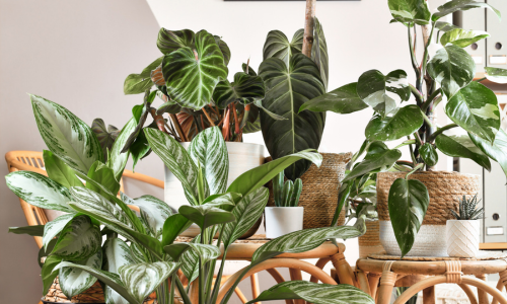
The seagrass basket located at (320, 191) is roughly 172 mm across.
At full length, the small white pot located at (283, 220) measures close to 79 mm.
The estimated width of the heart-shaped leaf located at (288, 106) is 128 mm.
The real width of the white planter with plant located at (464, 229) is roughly 65 mm.
